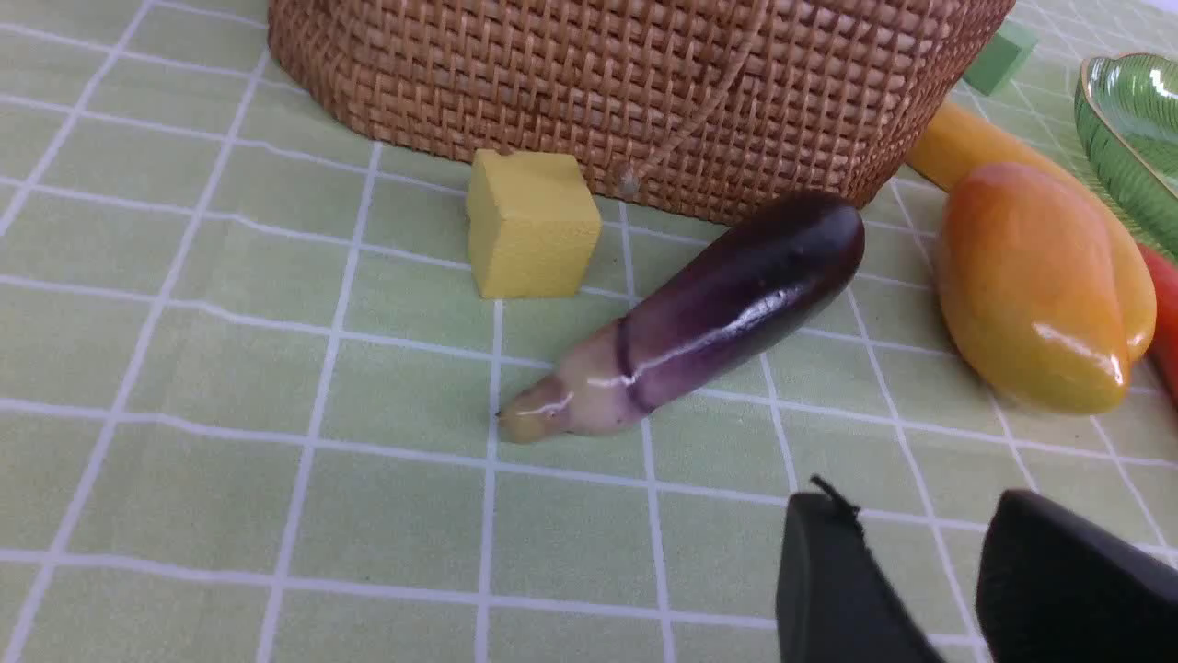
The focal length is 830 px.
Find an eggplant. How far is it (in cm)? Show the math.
Position in the image: (727, 304)
Edge pixels: (657, 289), (720, 375)
Apparent size = √((720 - 657)² + (375 - 289)²) = 107 px
Actual size ≈ 3.3 cm
Depth = focal length · actual size / apparent size = 830 · 3.3 / 107 = 25.6 cm
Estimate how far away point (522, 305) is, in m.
0.28
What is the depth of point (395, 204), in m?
0.29
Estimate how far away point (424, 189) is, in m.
0.31
